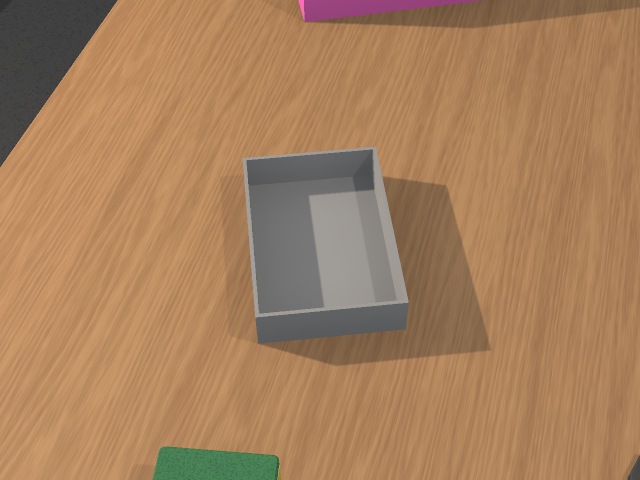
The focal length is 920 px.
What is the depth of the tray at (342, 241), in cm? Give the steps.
Real span: about 9.9 cm
Edge pixels: (250, 250), (394, 237)
Apparent span = sqrt((394 - 250)^2 + (250 - 237)^2) = 145 px
Depth = focal length * real span / apparent span = 920 * 9.9 / 145 = 62.8 cm
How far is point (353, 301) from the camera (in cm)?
59.3
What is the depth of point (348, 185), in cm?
65.8
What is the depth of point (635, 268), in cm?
61.1
